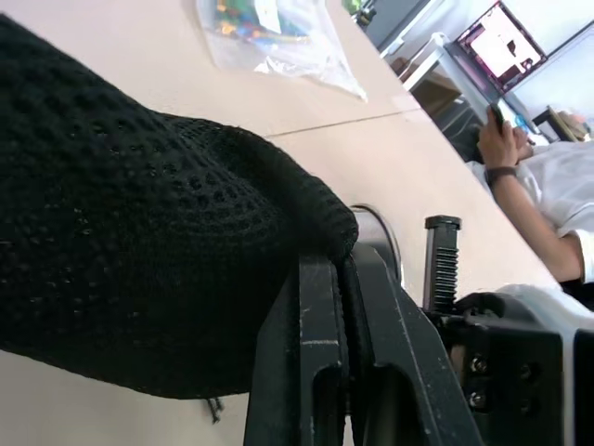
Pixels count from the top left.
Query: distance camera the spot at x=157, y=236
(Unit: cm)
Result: 7.5 cm.
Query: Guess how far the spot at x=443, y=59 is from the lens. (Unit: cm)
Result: 131.2 cm.
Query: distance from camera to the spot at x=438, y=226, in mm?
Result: 169 mm.
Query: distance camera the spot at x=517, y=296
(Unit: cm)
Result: 12.9 cm.
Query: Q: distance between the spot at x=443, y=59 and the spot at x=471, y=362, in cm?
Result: 143.9 cm.
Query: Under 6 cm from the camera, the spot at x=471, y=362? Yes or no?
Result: No.
